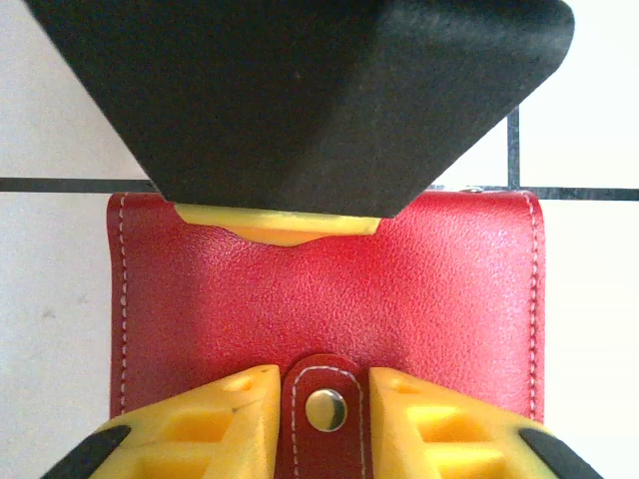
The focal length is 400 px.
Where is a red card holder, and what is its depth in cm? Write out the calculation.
Pixel: (433, 298)
Edge pixels: (113, 336), (543, 333)
Apparent span = sqrt((543 - 113)**2 + (336 - 333)**2) = 430 px
Physical span ~ 10.2 cm
Depth = focal length * physical span / apparent span = 400 * 10.2 / 430 = 9.5 cm
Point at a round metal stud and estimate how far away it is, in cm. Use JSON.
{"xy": [326, 409], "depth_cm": 9.0}
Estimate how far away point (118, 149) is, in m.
0.109
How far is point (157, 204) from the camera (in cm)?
9.2
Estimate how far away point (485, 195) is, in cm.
9.7
